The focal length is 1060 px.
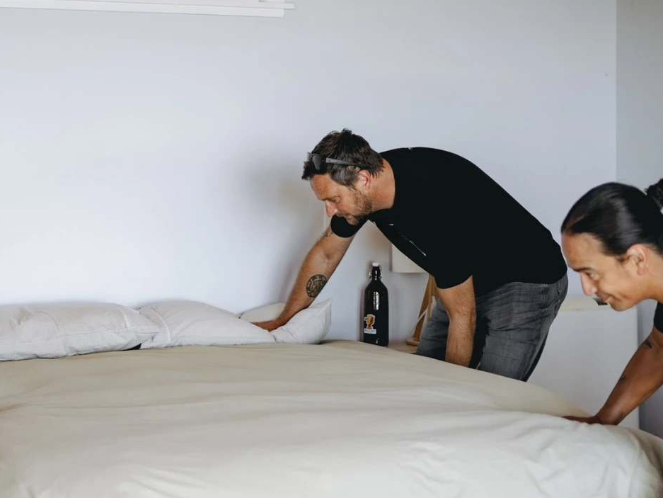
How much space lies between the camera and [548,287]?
3.12m

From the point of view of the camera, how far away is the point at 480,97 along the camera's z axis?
173 inches

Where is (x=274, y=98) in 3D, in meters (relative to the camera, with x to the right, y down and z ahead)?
(-0.22, -0.57, 4.05)

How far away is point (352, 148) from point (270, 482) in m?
1.45

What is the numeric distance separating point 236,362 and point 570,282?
2.05 metres

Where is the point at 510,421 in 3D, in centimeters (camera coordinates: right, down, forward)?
(36, 35, 217)

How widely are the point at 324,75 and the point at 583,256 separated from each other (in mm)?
2266

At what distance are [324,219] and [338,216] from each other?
73cm

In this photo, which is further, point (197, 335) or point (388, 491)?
point (197, 335)

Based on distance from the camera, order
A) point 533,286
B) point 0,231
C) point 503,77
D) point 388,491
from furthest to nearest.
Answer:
point 503,77 → point 0,231 → point 533,286 → point 388,491

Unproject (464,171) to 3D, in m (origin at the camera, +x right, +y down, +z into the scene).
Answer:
(0.39, -0.23, 3.14)

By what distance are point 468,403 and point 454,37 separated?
2273mm

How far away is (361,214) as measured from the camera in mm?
3181

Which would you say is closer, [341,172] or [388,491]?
[388,491]

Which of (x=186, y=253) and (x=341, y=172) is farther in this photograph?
(x=186, y=253)

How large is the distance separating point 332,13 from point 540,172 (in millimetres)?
1108

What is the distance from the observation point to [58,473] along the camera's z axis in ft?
5.70

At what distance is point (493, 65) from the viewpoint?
442 cm

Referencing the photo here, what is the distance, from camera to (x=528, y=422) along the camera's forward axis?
7.13ft

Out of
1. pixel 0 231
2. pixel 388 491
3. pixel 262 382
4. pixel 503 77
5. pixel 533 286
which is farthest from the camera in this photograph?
pixel 503 77

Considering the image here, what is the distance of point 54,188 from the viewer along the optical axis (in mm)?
3747

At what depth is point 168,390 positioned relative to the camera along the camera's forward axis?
252 cm

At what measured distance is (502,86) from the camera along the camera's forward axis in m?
4.43
